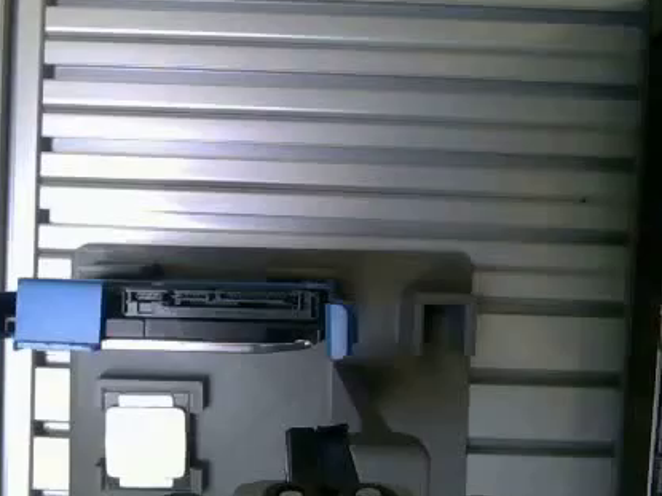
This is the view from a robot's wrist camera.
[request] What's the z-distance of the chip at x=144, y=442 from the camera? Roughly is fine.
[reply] Its depth is about 32 cm.
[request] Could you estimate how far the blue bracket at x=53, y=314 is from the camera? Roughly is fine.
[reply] Roughly 19 cm from the viewpoint.
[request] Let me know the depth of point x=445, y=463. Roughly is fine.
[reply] 35 cm, roughly.
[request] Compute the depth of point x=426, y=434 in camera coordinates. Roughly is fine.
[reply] Depth: 34 cm.
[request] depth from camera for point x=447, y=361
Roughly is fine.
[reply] 35 cm.
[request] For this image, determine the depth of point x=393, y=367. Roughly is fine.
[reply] It's roughly 34 cm from the lens.
